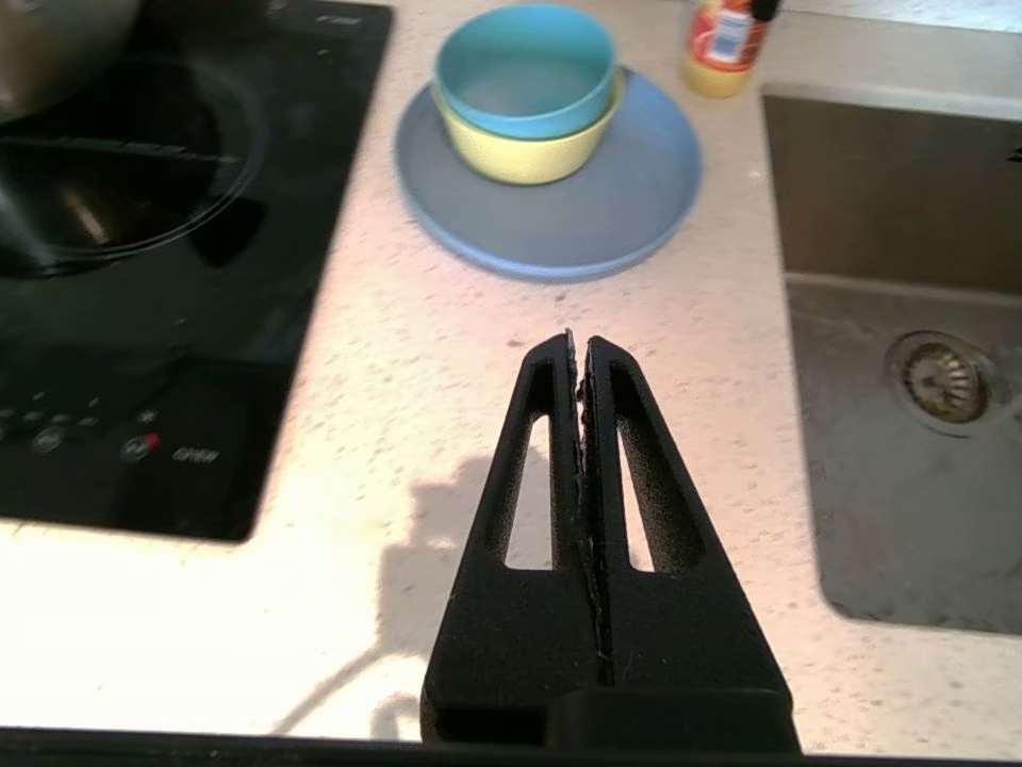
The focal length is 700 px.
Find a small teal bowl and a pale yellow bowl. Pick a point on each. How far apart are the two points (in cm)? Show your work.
Small teal bowl: at (528, 56), depth ≈ 45.0 cm
Pale yellow bowl: at (518, 161), depth ≈ 43.0 cm
Gap in the image plane ≈ 7.5 cm
Depth gap = 45.0 − 43.0 = 2.0 cm
Total distance = √(gap in the image plane² + depth gap²) = √(7.5² + 2.0²) = 7.8 cm
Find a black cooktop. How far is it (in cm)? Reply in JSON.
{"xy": [73, 254], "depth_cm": 41.7}
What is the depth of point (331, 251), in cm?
42.9
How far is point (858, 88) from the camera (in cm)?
54.6
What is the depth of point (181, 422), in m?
0.37
